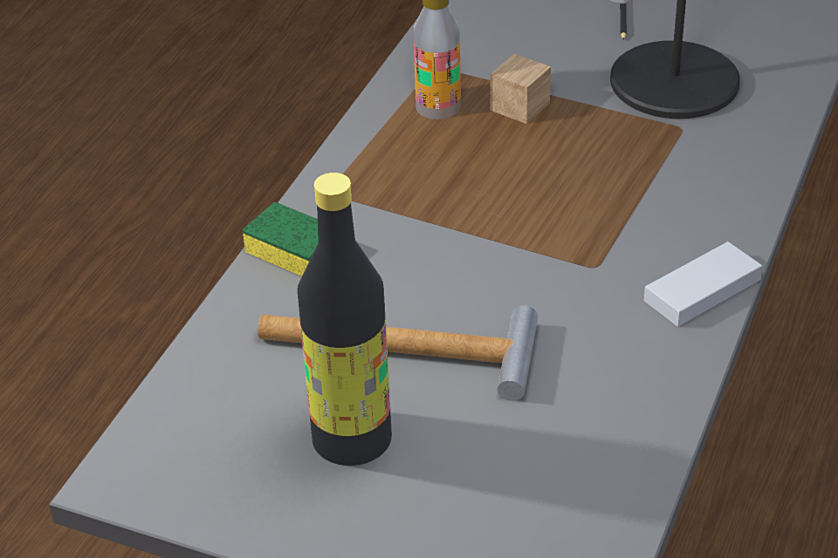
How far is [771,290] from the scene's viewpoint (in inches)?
114.54

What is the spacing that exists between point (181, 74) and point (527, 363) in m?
2.034

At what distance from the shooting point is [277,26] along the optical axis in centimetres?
361.9

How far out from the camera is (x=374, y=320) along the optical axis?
4.733 feet

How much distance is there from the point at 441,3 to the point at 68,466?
1136 millimetres

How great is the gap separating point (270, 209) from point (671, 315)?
445 mm

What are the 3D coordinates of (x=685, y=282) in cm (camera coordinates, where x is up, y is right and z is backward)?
(-0.4, 27.3, -169.4)

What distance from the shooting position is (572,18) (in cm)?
212.5

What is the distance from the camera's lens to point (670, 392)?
160.3 cm

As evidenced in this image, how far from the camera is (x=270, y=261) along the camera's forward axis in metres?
1.765

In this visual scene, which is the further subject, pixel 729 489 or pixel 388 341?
pixel 729 489

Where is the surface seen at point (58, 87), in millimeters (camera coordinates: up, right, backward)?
(400, -754, -3460)

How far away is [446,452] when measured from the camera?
1.551 metres

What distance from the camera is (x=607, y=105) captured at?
1.976 metres

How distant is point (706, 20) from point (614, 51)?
0.458 ft

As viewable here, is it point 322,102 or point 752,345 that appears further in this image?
point 322,102
